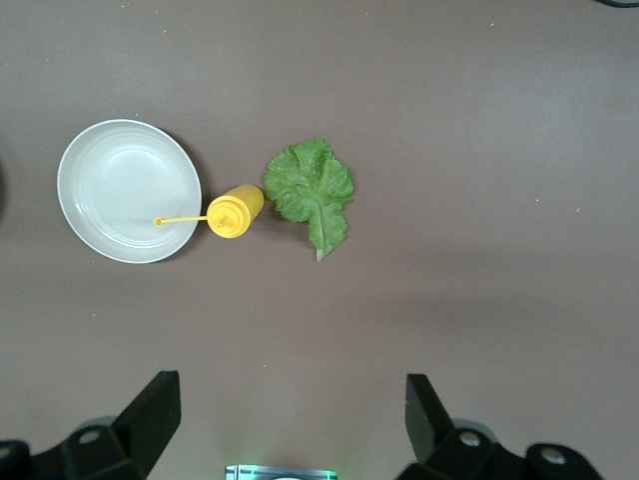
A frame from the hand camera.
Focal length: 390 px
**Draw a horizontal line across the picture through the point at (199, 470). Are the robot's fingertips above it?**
yes

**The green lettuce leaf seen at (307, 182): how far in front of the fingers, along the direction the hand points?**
15.5 inches

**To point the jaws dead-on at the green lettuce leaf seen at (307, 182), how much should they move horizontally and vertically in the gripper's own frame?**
0.3 inches left and 3.8 inches up

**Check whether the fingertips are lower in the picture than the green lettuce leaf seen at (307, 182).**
yes

